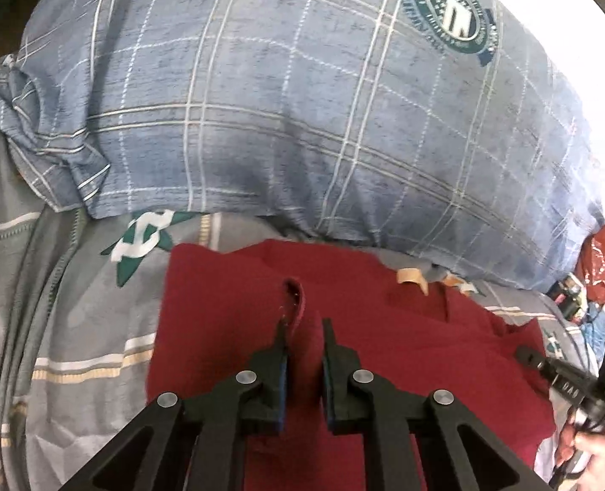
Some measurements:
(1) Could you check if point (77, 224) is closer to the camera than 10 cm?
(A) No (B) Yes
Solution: (A)
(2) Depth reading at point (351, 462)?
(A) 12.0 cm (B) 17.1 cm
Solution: (A)
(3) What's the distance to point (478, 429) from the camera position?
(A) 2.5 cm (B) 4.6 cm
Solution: (B)
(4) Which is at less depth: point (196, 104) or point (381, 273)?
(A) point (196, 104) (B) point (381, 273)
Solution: (A)
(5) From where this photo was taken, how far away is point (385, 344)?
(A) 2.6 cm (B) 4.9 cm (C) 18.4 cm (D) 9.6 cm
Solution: (C)
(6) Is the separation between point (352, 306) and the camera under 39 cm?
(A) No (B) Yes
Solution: (B)
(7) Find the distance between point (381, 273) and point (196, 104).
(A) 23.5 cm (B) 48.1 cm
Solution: (A)
